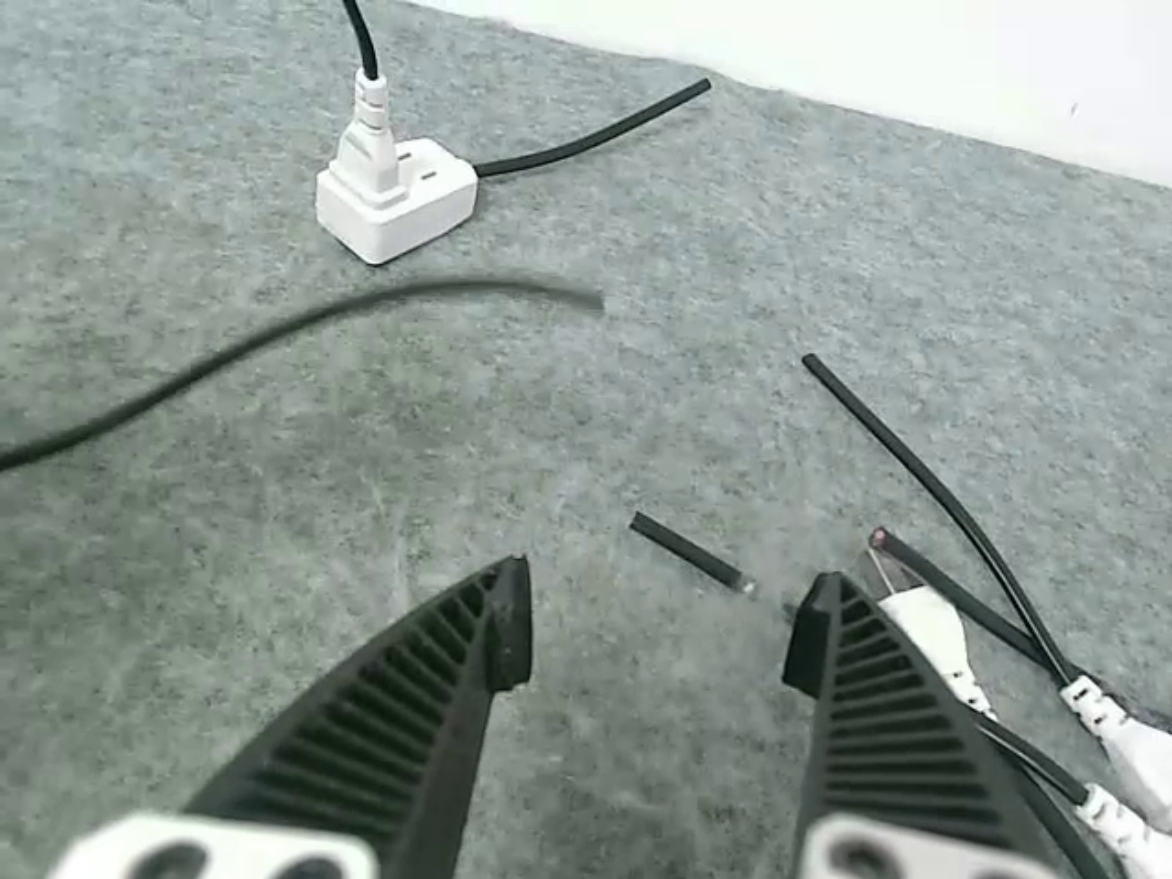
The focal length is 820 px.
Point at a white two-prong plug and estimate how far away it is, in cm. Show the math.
Position in the image: (392, 196)
Opposite edges: (326, 229), (417, 139)
Size in the image = sqrt((417 - 326)^2 + (229 - 139)^2) = 128 px
Actual size ≈ 4.1 cm
Depth = focal length * actual size / size in the image = 820 * 4.1 / 128 = 26.3 cm
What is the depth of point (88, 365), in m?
0.22
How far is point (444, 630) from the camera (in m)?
0.11
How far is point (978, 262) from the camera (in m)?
0.32
